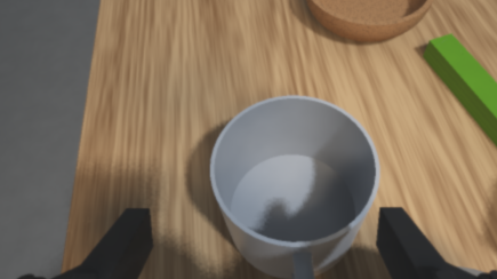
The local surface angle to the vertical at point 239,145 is 0°.
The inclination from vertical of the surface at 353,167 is 0°.
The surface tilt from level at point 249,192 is 0°.
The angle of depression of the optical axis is 58°.
